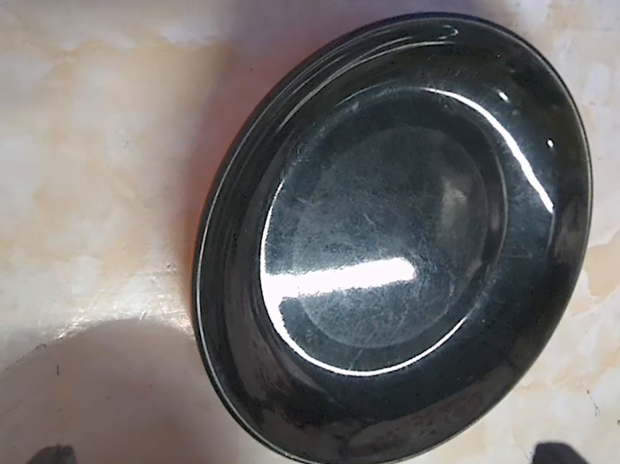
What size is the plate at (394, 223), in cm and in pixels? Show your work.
Physical size: about 14.8 cm
Edges: (276, 450), (506, 30)
Size in the image = sqrt((506 - 276)^2 + (450 - 30)^2) = 479 px
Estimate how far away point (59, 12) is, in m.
0.157
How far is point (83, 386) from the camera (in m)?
0.183
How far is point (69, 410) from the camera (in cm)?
18.3
